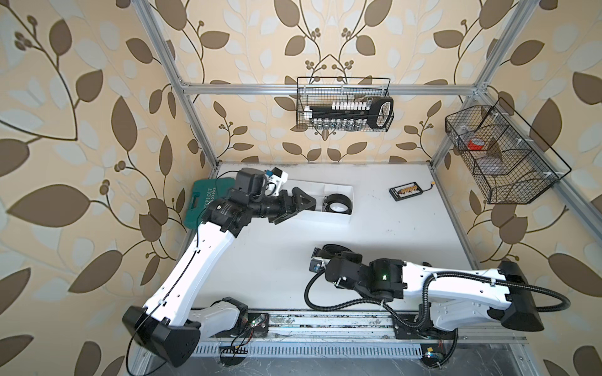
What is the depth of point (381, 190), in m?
1.120
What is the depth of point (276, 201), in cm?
59.9
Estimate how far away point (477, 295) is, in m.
0.426
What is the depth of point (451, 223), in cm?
100.8
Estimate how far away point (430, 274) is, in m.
0.467
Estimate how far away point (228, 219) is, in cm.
47.2
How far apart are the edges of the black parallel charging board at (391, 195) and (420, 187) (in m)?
0.146
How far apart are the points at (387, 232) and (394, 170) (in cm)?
36.7
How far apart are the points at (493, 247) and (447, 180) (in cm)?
40.6
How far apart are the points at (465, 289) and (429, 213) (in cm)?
64.4
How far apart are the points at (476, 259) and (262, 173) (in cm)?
94.5
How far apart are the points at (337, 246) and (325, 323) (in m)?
0.252
